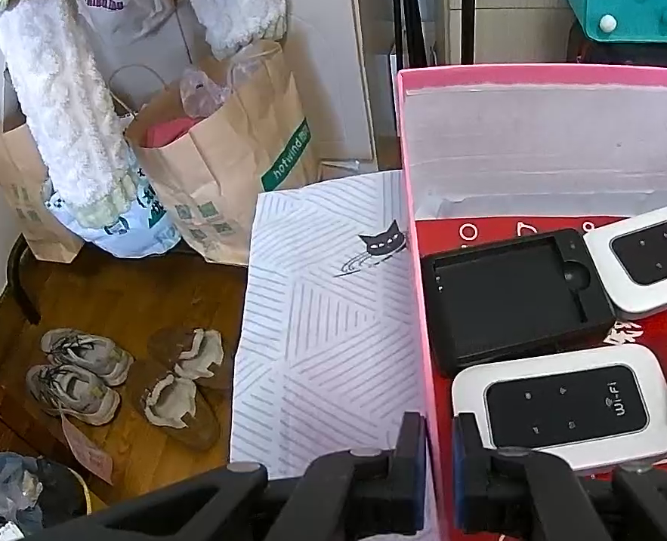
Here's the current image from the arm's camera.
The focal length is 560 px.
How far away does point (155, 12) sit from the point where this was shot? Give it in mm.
1044 mm
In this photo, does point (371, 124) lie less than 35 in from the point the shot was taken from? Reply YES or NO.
NO
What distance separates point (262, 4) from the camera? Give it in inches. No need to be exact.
37 in
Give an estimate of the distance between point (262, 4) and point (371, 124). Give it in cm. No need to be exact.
39 cm
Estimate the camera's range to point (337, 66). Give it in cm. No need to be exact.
112 cm
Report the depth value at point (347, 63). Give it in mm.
1112 mm
